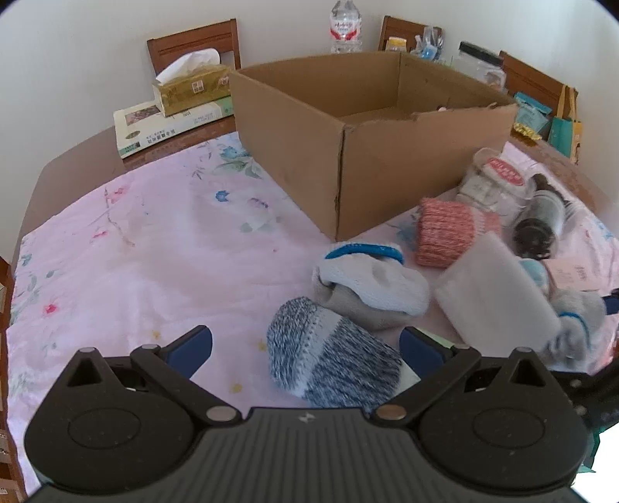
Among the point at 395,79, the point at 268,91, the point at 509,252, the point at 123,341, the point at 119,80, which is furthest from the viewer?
the point at 119,80

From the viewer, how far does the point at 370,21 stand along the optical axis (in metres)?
1.167

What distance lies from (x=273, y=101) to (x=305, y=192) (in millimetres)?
85

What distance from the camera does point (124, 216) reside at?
26.8cm

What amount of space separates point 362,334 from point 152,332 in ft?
0.488

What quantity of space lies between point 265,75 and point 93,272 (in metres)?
0.292

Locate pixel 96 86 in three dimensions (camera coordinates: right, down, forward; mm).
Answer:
(-859, -714, 782)

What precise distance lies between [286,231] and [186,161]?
0.187 meters

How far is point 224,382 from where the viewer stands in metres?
0.168

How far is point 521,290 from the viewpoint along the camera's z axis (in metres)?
0.142

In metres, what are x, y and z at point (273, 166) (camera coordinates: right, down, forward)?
(-0.033, -0.096, 0.286)

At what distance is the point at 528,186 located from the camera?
0.718 feet

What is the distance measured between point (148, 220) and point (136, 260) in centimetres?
5.4

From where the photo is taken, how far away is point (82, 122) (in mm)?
841

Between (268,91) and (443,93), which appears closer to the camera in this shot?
(268,91)

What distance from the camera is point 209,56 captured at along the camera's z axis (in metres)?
0.395

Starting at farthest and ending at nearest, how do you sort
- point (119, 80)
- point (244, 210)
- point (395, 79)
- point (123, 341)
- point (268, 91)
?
point (119, 80) → point (395, 79) → point (244, 210) → point (268, 91) → point (123, 341)

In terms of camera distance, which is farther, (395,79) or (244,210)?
(395,79)

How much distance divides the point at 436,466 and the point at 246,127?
34.2cm

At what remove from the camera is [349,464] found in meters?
0.041

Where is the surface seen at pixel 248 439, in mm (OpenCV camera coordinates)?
(-11, 35, 48)

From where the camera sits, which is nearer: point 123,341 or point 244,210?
point 123,341

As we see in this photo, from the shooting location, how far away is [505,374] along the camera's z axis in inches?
2.66
